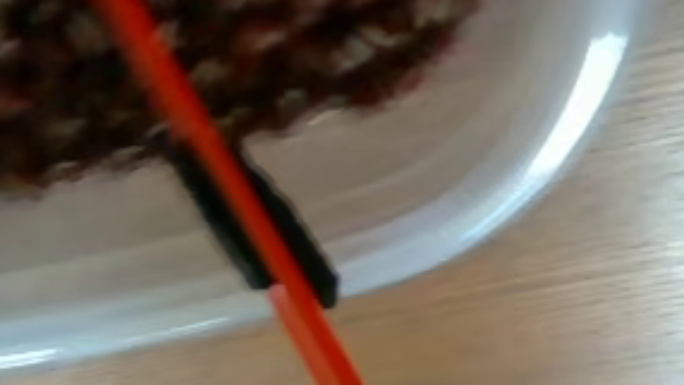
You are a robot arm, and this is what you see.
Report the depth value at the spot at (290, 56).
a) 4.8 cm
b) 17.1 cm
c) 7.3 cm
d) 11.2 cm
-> d
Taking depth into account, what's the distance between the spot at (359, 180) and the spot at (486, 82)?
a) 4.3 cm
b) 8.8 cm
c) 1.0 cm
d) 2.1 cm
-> d
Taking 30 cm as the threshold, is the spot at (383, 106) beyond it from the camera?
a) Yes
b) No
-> b
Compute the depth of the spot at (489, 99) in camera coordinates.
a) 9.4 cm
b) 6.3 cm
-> a
